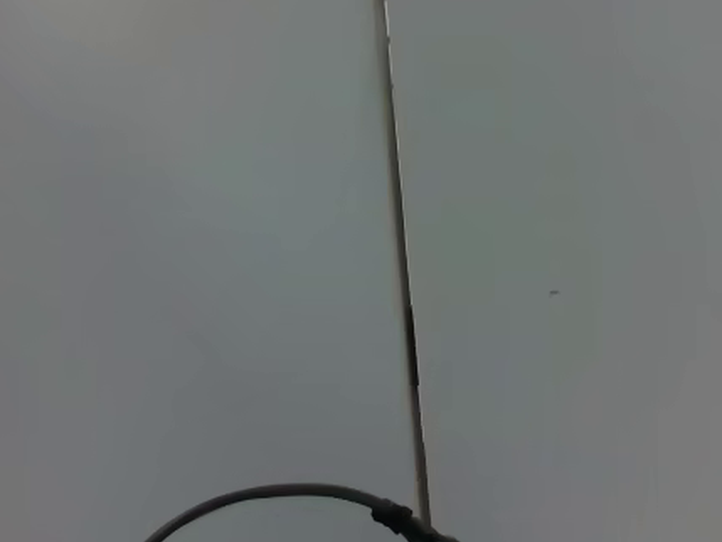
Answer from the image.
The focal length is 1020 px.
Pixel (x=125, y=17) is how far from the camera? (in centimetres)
About 54.1 centimeters.
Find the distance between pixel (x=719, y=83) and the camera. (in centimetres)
About 49.0 centimeters.
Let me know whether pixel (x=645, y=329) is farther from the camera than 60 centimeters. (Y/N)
N.
